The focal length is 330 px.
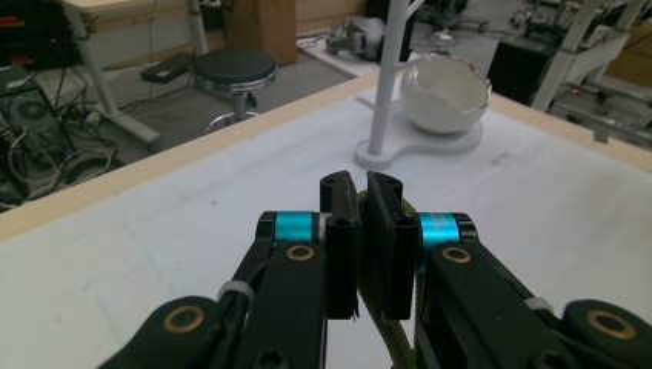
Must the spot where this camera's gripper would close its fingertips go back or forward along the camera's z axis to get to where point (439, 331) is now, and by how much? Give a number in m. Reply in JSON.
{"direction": "back", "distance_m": 0.045}

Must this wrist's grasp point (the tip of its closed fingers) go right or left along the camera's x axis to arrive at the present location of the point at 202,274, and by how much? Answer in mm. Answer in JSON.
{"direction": "left", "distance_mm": 133}

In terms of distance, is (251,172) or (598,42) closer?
(251,172)

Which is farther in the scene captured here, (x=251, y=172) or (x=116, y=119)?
(x=116, y=119)

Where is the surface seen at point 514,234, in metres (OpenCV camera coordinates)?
(0.222, 0.059, 0.392)

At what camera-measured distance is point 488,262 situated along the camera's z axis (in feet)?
0.20

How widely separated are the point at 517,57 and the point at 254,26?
65.75 inches

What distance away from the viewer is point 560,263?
362mm

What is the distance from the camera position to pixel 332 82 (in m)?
2.23

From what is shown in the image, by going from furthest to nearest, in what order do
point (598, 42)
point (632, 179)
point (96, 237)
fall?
point (598, 42) > point (632, 179) > point (96, 237)

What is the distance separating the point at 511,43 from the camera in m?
2.01

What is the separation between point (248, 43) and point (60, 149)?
4.563 feet

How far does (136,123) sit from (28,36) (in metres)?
1.12

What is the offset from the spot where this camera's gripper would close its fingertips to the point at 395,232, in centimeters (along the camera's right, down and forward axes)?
(0.6, 0.3, -3.9)

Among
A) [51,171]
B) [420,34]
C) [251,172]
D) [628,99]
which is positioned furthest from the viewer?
[420,34]

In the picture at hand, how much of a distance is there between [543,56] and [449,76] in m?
1.77

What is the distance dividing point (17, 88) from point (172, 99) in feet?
2.45

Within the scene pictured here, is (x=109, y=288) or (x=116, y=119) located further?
(x=116, y=119)

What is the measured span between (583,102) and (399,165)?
7.938 ft

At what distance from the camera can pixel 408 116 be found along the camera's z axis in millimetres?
522

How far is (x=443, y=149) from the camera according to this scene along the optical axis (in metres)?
0.50

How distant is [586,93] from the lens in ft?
7.50

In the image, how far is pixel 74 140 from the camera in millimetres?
1585

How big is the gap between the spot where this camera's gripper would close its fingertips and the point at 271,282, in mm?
58

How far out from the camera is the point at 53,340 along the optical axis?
27.7 centimetres

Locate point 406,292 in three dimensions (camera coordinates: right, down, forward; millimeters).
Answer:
(20, 27, 83)

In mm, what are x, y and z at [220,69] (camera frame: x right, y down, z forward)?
(-382, -415, 1204)
